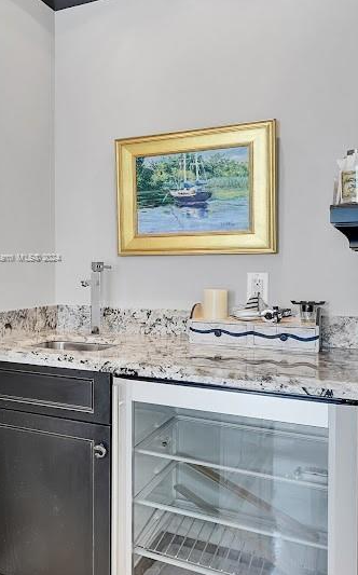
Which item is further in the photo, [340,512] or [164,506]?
[164,506]

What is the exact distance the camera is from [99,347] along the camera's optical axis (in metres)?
2.04

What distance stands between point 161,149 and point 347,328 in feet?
3.75

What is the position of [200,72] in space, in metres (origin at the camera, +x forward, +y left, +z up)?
(2.04, -0.10, 0.98)

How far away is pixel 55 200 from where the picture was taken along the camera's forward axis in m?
2.36

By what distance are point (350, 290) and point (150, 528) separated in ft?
3.79

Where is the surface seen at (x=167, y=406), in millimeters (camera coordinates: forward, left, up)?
(1580, 38, -398)

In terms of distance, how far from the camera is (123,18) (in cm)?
218

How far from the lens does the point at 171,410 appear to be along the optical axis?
1603 millimetres

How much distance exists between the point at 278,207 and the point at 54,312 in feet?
4.03

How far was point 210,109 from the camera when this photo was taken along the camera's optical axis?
2.03 meters

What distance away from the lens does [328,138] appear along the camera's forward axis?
184 centimetres

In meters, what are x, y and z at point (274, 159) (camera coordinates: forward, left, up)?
(1.90, -0.40, 0.54)

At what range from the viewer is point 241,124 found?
1951 mm

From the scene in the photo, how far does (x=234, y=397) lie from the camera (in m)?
1.46

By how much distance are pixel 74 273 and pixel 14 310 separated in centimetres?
37

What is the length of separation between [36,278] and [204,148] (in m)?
1.02

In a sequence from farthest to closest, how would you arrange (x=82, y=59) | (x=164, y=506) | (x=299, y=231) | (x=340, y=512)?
1. (x=82, y=59)
2. (x=299, y=231)
3. (x=164, y=506)
4. (x=340, y=512)

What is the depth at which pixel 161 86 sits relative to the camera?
2120 millimetres

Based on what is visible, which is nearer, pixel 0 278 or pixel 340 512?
pixel 340 512

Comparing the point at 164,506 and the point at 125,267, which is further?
the point at 125,267

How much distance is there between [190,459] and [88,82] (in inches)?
71.5

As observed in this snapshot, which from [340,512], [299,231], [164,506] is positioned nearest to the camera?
[340,512]
